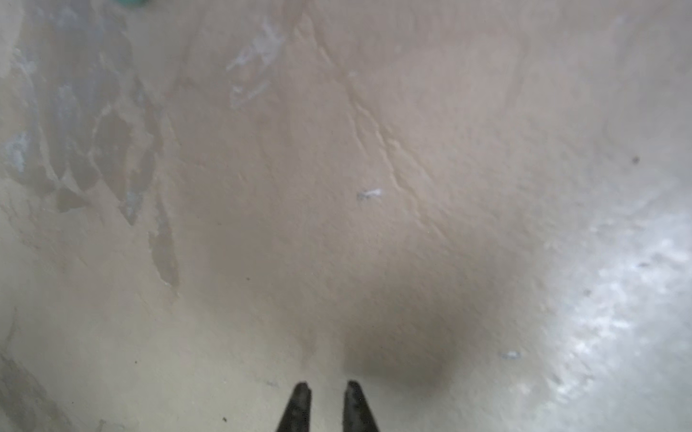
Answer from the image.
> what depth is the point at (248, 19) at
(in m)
0.090 m.
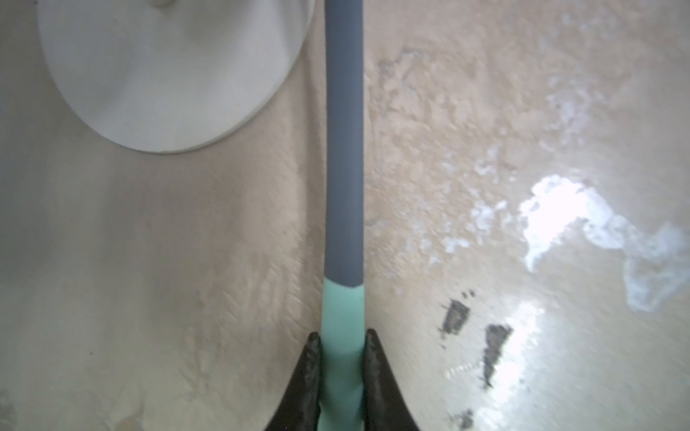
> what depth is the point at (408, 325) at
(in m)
0.103 m.
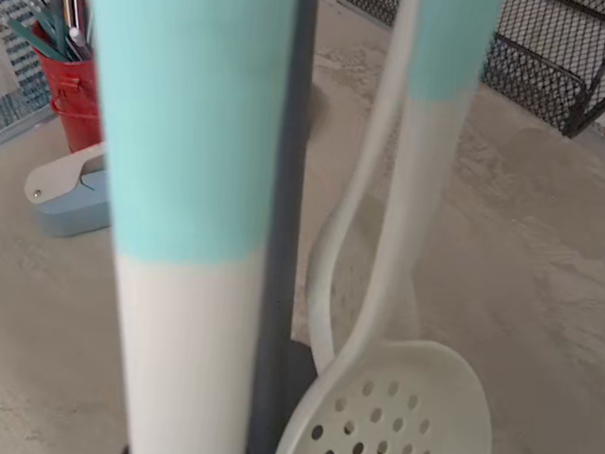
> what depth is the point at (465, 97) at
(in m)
0.108 m.
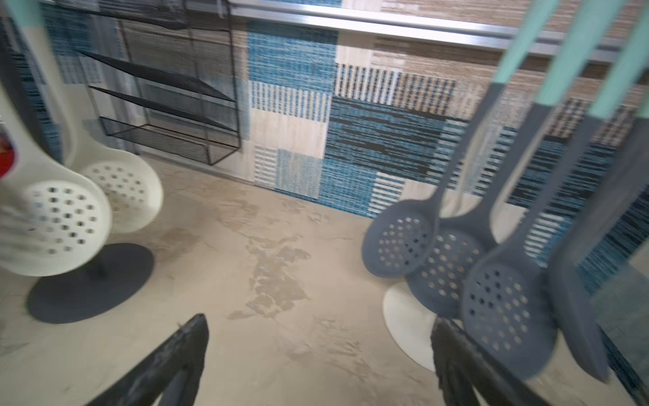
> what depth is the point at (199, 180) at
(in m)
0.634 m.
